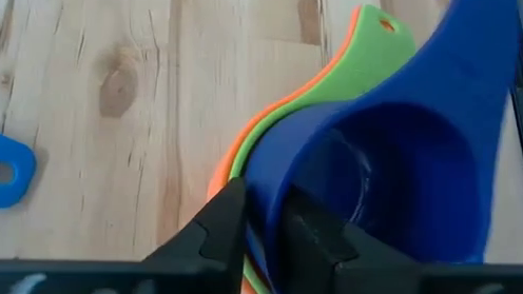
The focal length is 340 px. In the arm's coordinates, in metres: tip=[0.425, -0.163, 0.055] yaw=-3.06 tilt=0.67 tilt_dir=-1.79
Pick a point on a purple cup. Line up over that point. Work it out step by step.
Purple cup: at (388, 162)
Going straight down, the gripper lands at: (263, 194)
Error right in the picture ≈ 0.049 m
Error up in the picture ≈ 0.012 m
Picture right, in the arm's axes = (cos(yaw), sin(yaw)) = (cos(-3.06), sin(-3.06)) = (-0.997, -0.082)
Picture up, in the arm's axes = (-sin(yaw), cos(yaw)) = (0.082, -0.997)
Move = error right × picture right + error up × picture up = 0.049 × (-0.997, -0.082) + 0.012 × (0.082, -0.997) = (-0.048, -0.016) m
New position = tip + move = (0.425, -0.163) + (-0.048, -0.016) = (0.377, -0.179) m
Length of the move = √((-0.048)² + (-0.016)²) = 0.051 m
Lined up to begin with (within 0.02 m)? 0.051 ≥ 0.02, so no
